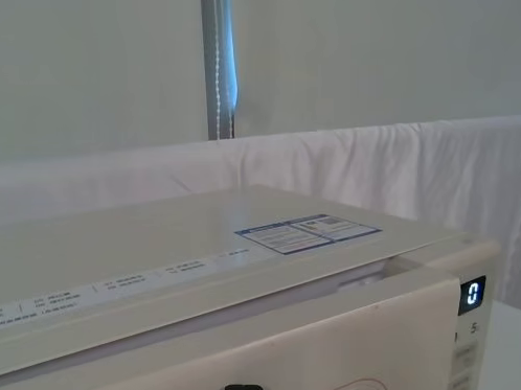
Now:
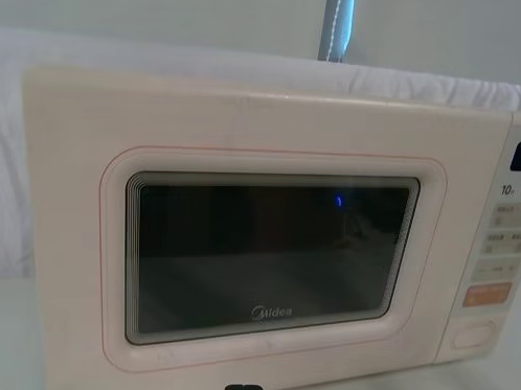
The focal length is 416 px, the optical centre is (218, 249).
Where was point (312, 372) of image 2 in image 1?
out of view
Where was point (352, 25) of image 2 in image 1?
[237, 79]
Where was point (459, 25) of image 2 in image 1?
[346, 62]
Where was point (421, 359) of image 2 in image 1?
out of view
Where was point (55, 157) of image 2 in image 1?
out of view
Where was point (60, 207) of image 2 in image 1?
out of view
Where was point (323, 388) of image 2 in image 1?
out of view
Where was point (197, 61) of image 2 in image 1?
[50, 178]
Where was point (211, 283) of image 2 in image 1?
out of view
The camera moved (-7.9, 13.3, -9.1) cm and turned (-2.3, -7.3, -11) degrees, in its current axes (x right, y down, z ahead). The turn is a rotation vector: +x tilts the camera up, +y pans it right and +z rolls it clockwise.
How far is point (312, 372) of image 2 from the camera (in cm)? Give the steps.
Same point in image 1: out of view, so can't triangulate
Estimated depth ≈ 35.8 cm
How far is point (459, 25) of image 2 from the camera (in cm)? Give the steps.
Same point in image 1: (346, 62)
Lens distortion: small
Without the rotation = (346, 62) rotated by (2.3, 7.3, 11) degrees = (448, 66)
Parallax in y = 66 - 25 = 41 px
Pixels from centre = 66 - 249 = -183 px
Depth = (focal length · move down - pixels from centre · move ahead) / parallax = (416 · 13.3 - (-183) · (-9.1)) / 41 = (5532.8 - 1665.3) / 41 = 3867.5 / 41 = 94.3 cm
